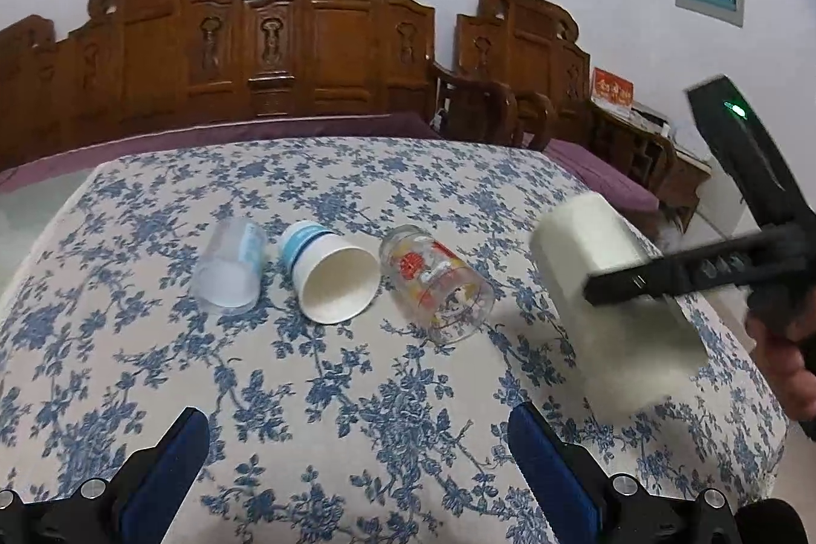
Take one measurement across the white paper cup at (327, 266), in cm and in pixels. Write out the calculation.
True span ≈ 6.9 cm
Opposite edges: (303, 313), (343, 237)
Span in the image = sqrt((343 - 303)^2 + (313 - 237)^2) = 86 px
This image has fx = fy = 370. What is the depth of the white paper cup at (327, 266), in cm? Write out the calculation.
Depth = focal length * true span / span in the image = 370 * 6.9 / 86 = 29.7 cm
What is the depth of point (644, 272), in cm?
15.1
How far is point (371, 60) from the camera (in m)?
1.140
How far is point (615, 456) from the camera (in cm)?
22.8
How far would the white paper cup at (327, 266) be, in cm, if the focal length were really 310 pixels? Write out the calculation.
Depth = focal length * true span / span in the image = 310 * 6.9 / 86 = 24.9 cm
